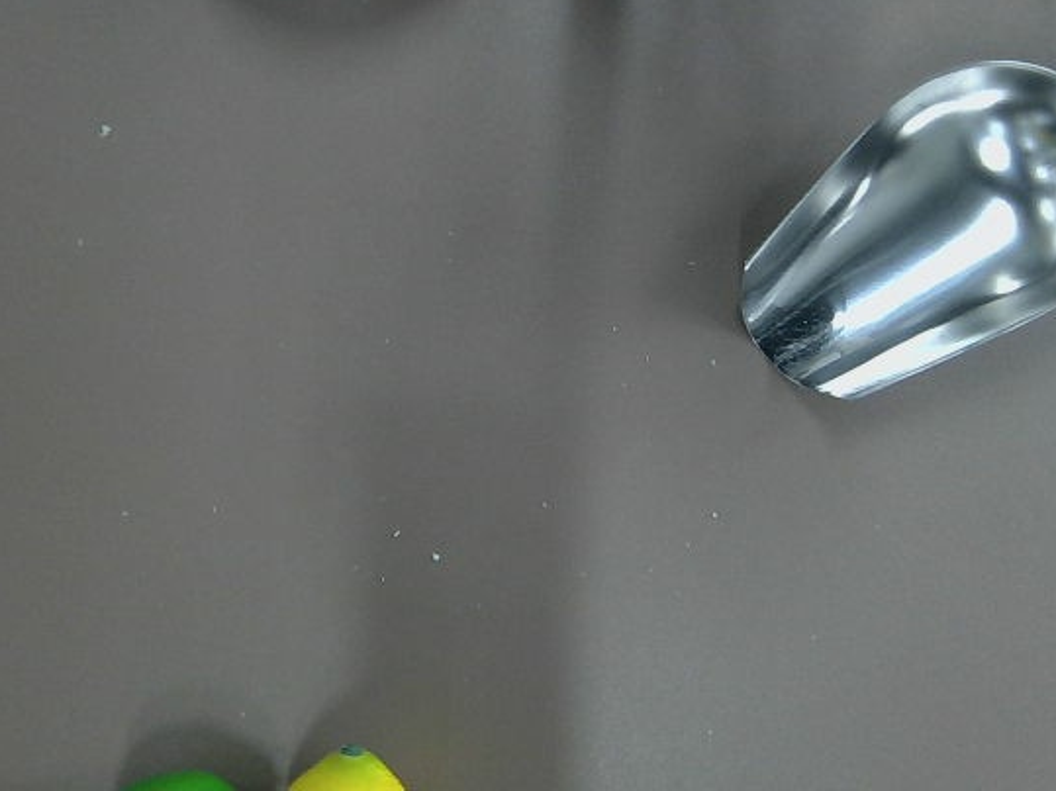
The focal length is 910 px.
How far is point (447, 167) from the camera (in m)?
0.40
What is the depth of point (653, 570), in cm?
37.7
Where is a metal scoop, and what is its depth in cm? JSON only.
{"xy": [978, 204], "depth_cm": 34.9}
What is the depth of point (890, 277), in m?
0.35
